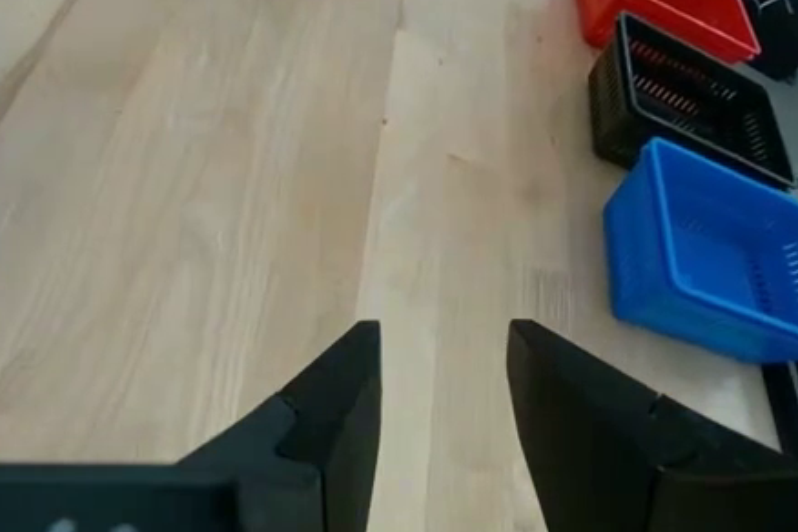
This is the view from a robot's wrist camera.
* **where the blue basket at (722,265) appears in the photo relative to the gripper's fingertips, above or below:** above
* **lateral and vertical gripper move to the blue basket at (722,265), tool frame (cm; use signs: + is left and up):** (-23, -11)
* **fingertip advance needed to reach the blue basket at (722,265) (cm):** 30
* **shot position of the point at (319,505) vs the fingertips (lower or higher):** lower
